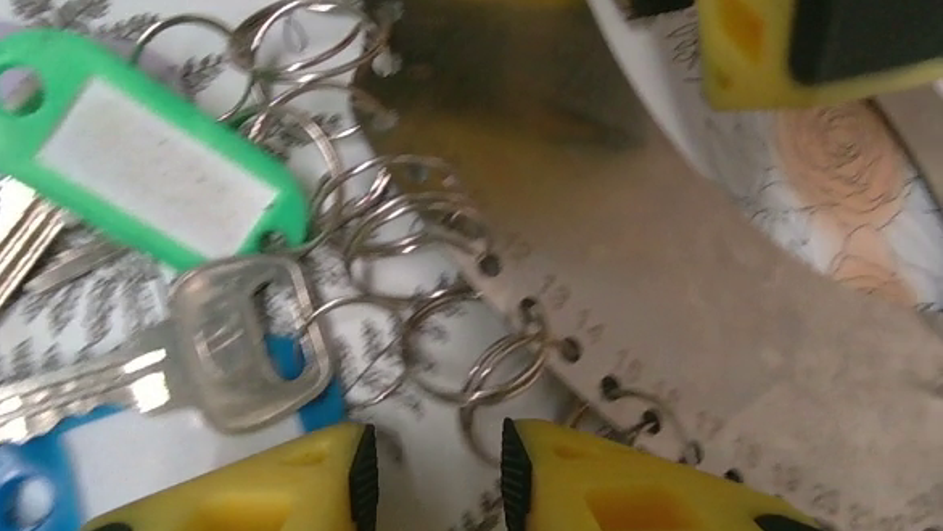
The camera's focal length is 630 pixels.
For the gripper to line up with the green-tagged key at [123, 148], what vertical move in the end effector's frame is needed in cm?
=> up by 4.2
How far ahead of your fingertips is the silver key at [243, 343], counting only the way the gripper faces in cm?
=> 0.9
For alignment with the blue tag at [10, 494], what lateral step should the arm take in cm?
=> left by 5.8
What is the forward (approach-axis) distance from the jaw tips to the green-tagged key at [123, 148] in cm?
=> 1.5
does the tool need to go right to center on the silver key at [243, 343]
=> No.
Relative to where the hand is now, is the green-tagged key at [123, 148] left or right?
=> left
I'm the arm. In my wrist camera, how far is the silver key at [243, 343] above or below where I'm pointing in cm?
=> up by 1.3
